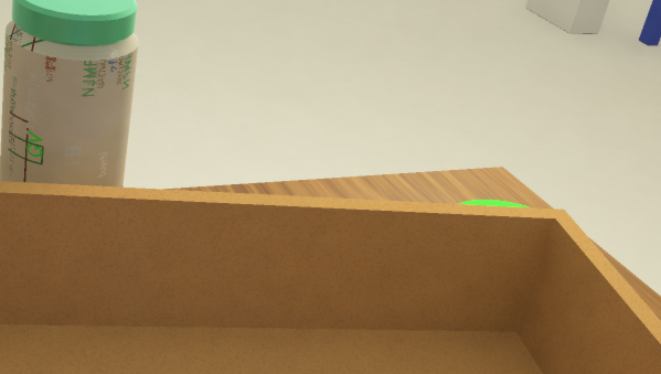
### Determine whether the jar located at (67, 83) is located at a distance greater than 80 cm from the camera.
No.

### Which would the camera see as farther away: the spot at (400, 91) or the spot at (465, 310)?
The spot at (400, 91).

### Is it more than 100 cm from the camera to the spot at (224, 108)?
Yes.

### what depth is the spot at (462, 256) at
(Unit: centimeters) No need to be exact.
49 cm.

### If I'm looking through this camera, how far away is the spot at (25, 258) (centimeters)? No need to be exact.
43 cm.

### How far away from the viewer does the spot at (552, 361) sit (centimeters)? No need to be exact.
49 cm.

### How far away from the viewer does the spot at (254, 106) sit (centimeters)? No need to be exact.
228 cm.

